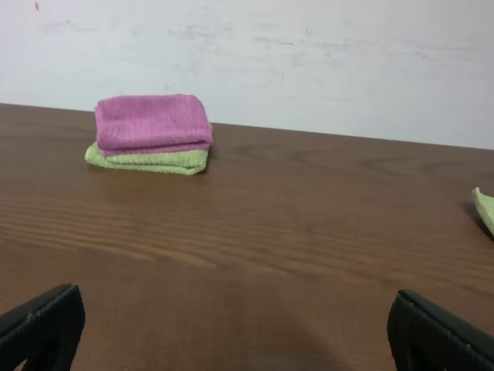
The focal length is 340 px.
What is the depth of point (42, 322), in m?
0.08
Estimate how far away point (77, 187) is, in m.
0.42
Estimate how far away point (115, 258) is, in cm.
32.8
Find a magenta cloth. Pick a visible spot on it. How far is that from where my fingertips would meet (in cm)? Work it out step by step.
Where the fingertips would meet: at (230, 304), depth ≈ 9.5 cm
Magenta cloth: at (147, 124), depth ≈ 46.7 cm
Forward = object depth - fingertip depth = 46.7 - 9.5 = 37.2 cm
Right of the fingertips ≈ -11.9 cm
Down from the fingertips ≈ -12.0 cm
Straight-line distance = √(forward² + right² + down²) = √(37.2² + (-11.9)² + (-12.0)²) = 40.9 cm
